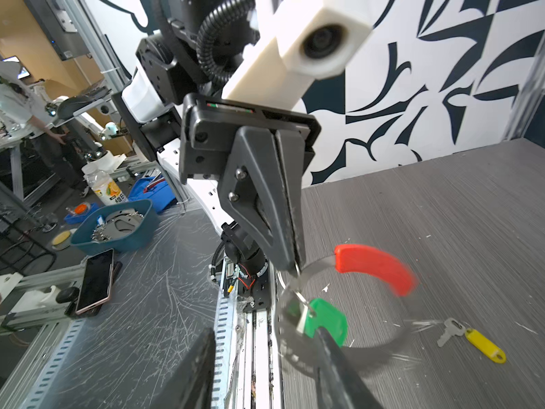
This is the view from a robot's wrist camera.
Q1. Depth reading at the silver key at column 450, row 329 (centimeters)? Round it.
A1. 37 cm.

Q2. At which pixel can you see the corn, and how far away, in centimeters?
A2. No corn visible.

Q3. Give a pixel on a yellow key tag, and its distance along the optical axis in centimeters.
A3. column 485, row 345, 34 cm

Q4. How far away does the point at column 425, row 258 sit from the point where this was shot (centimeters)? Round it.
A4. 46 cm.

